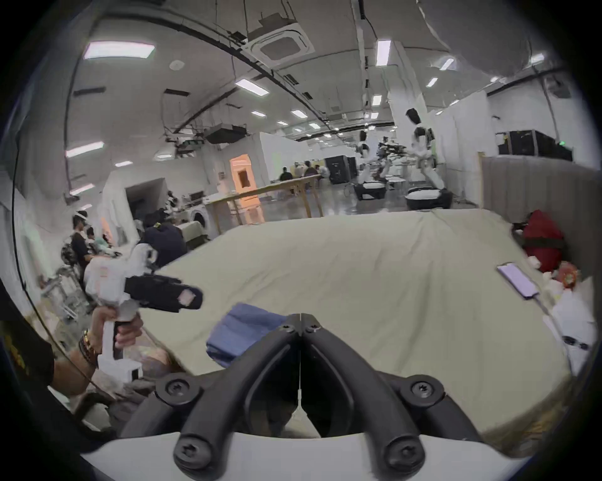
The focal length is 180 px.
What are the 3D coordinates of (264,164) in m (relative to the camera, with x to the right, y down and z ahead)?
(-1.506, -3.165, 6.835)

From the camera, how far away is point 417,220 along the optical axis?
821 millimetres

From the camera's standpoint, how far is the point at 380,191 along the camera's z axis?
3487 millimetres

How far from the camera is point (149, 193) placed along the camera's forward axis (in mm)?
5408

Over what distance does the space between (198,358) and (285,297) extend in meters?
0.28

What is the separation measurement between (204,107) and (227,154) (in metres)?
3.45

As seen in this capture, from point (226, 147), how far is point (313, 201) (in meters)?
5.35

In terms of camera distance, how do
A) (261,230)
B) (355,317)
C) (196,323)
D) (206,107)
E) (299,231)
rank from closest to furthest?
1. (355,317)
2. (196,323)
3. (299,231)
4. (261,230)
5. (206,107)

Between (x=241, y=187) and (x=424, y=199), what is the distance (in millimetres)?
7516

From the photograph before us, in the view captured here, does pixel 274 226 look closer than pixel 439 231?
No

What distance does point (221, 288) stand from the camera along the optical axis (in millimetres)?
588

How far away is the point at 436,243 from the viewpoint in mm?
546

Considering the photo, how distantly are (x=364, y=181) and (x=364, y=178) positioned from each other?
67 mm

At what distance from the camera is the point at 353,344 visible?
11.48 inches

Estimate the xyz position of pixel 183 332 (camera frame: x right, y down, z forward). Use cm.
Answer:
(-33.4, 26.0, 38.8)

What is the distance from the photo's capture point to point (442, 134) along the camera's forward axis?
98.03 inches

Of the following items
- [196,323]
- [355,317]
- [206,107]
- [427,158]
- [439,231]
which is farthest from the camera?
[206,107]

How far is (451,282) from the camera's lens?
353mm

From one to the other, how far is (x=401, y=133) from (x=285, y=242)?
5.81 meters

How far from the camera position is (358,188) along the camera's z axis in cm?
360.5

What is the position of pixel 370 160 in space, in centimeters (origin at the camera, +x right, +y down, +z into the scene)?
(146.6, -169.6, 331.9)

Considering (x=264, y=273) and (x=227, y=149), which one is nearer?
(x=264, y=273)

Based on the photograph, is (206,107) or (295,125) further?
(295,125)
